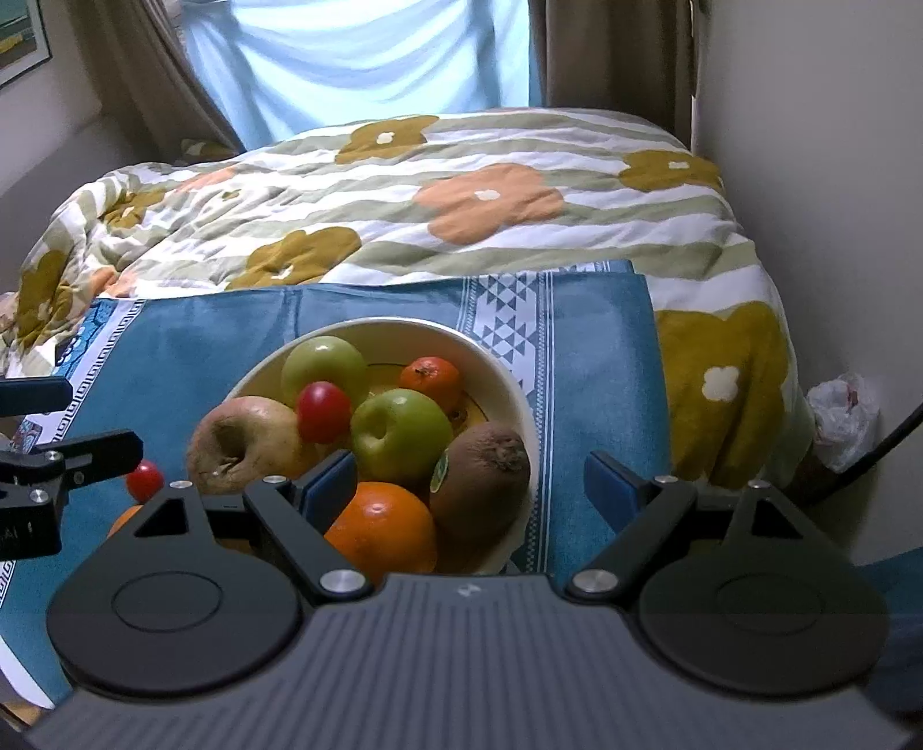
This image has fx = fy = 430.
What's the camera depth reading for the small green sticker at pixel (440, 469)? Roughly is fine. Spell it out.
Nineteen centimetres

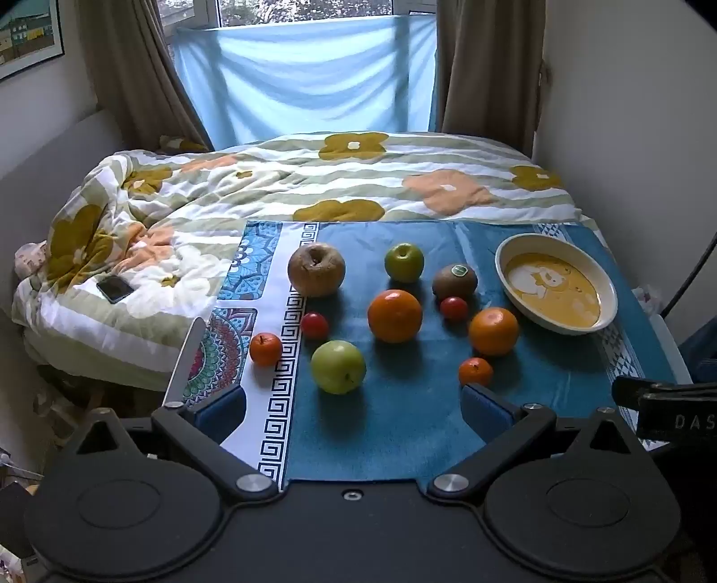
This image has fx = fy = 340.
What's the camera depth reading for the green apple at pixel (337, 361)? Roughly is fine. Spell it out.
Thirty-two centimetres

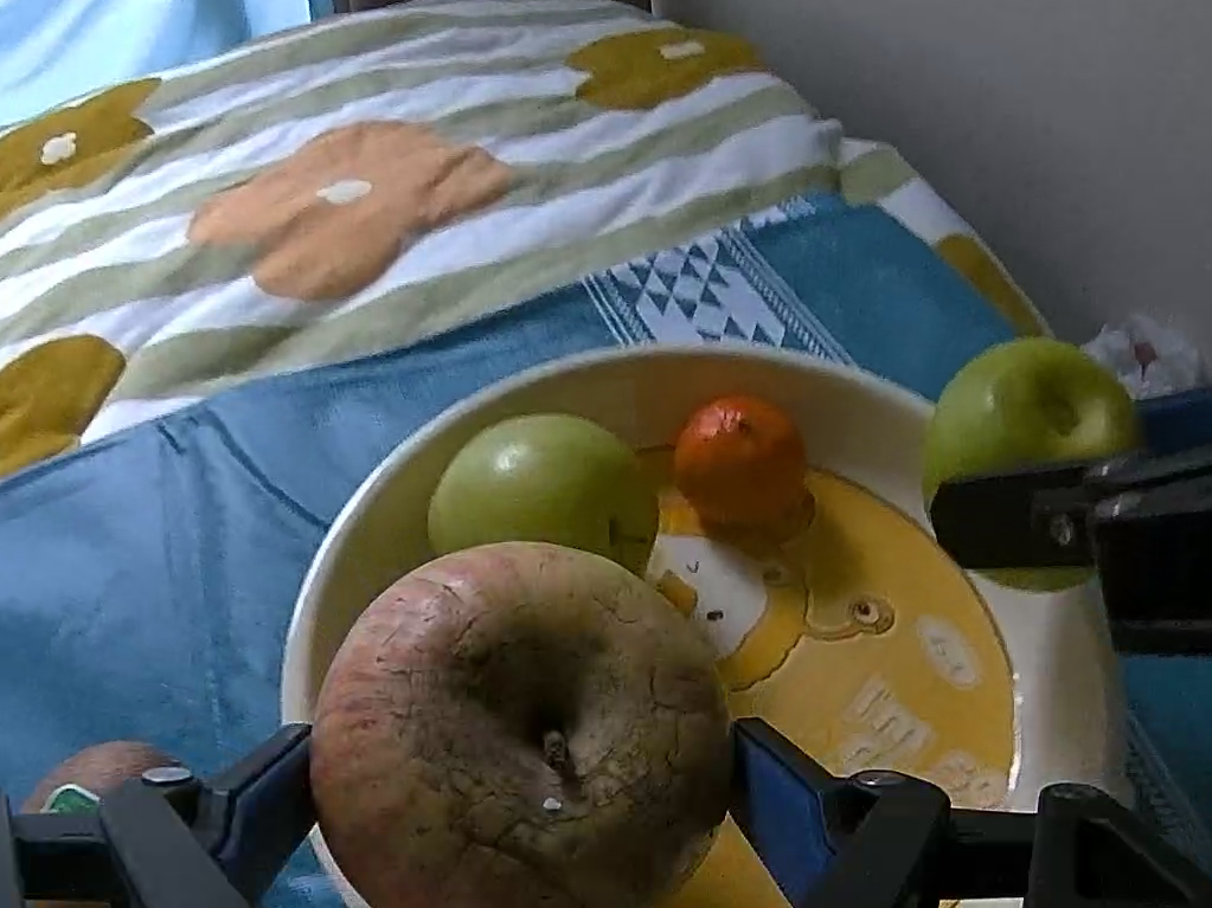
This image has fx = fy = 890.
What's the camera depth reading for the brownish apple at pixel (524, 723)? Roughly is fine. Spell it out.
Twelve centimetres

